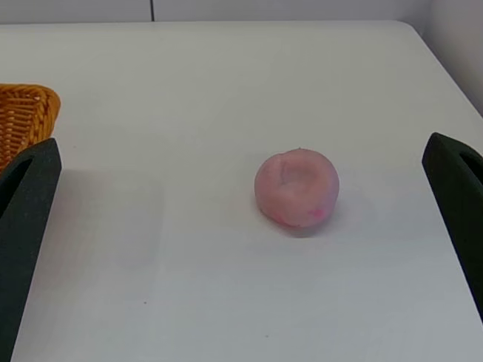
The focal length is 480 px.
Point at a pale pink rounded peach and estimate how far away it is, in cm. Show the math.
Position in the image: (296, 178)
Opposite edges: (254, 188), (339, 188)
Span in the image = 339 − 254 = 85 px
Physical span ≈ 5.9 cm
Depth = focal length × physical span / span in the image = 480 × 5.9 / 85 = 33.3 cm
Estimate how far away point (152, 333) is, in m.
0.280
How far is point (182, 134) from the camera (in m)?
0.442
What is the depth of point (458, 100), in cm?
47.4
